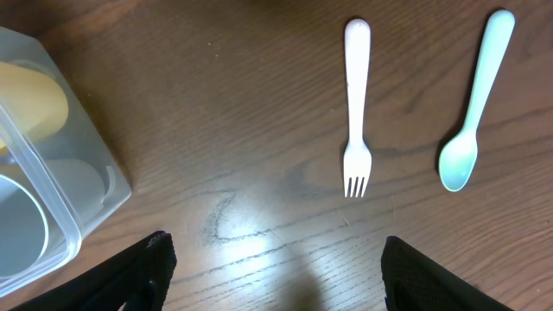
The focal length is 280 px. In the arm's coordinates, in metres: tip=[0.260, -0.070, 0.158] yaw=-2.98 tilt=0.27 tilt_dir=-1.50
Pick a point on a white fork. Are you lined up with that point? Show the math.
White fork: pixel (356, 112)
Spot straight below the gripper: (270, 163)
Offset right in the image ≈ 0.078 m
Offset up in the image ≈ 0.047 m
Image right, in the arm's axes = (cos(yaw), sin(yaw)) = (cos(-2.98), sin(-2.98)) = (-0.987, -0.161)
Image up, in the arm's axes = (-sin(yaw), cos(yaw)) = (0.161, -0.987)
Move = offset right × image right + offset up × image up = 0.078 × (-0.987, -0.161) + 0.047 × (0.161, -0.987) = (-0.069, -0.059) m
New position = tip + move = (0.260, -0.070) + (-0.069, -0.059) = (0.191, -0.129) m
Distance to move = √((-0.069)² + (-0.059)²) = 0.091 m
Lined up (within 0.02 m)? 0.091 ≥ 0.02, so no
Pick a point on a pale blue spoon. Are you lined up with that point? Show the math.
Pale blue spoon: pixel (474, 109)
Spot straight below the gripper: (270, 163)
Offset right in the image ≈ 0.181 m
Offset up in the image ≈ 0.050 m
Image right, in the arm's axes = (cos(yaw), sin(yaw)) = (cos(-2.98), sin(-2.98)) = (-0.987, -0.161)
Image up, in the arm's axes = (-sin(yaw), cos(yaw)) = (0.161, -0.987)
Move = offset right × image right + offset up × image up = 0.181 × (-0.987, -0.161) + 0.050 × (0.161, -0.987) = (-0.171, -0.078) m
New position = tip + move = (0.260, -0.070) + (-0.171, -0.078) = (0.089, -0.148) m
Distance to move = √((-0.171)² + (-0.078)²) = 0.188 m
Lined up (within 0.02 m)? 0.188 ≥ 0.02, so no
